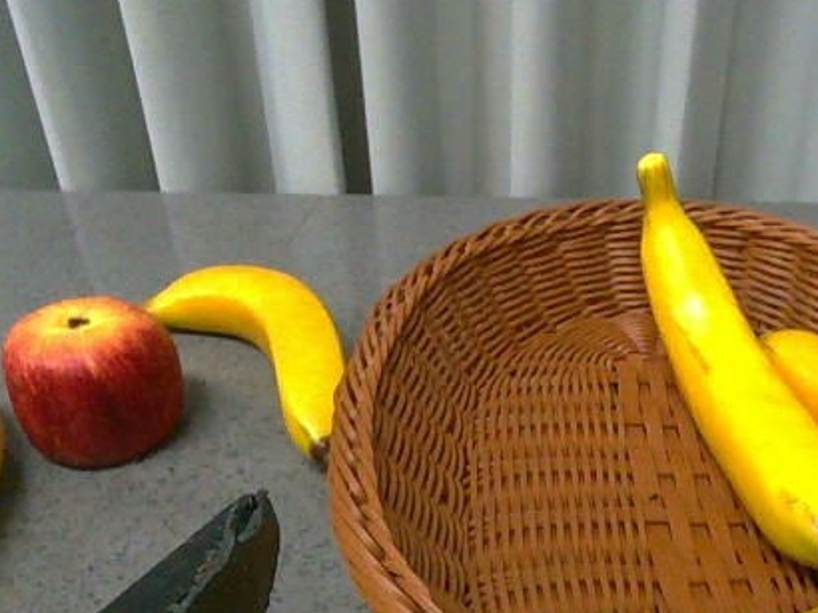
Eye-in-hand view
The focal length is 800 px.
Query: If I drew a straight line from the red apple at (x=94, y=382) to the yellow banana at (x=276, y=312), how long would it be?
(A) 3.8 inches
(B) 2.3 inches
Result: A
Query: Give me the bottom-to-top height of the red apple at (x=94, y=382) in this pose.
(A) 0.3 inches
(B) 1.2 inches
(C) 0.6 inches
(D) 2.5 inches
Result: D
